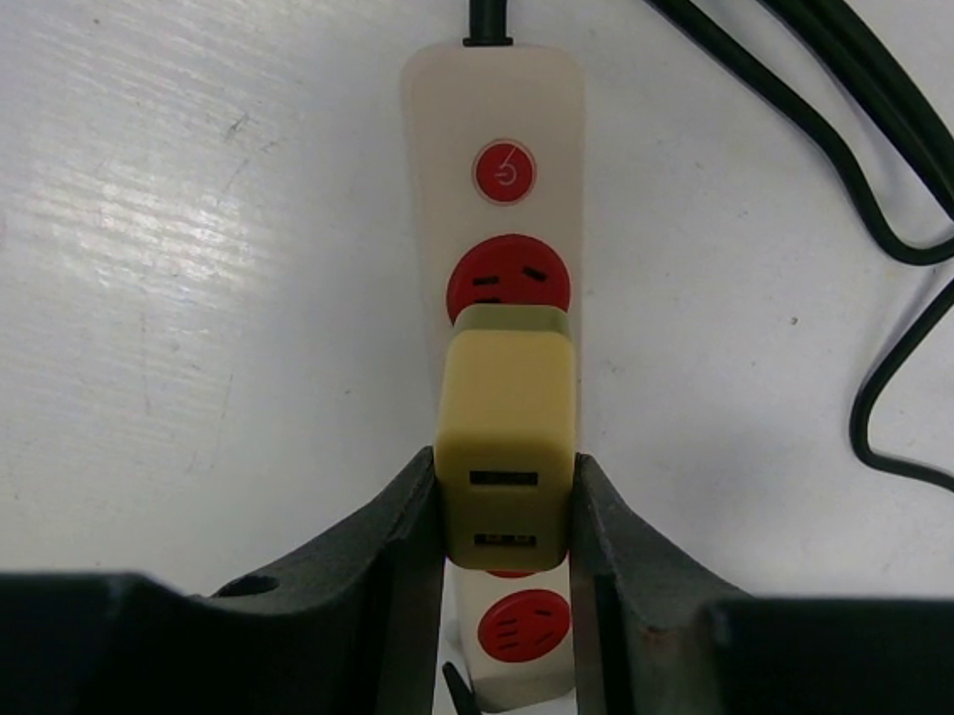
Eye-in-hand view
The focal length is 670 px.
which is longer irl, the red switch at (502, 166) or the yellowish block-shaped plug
The yellowish block-shaped plug.

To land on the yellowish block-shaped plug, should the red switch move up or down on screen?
Down.

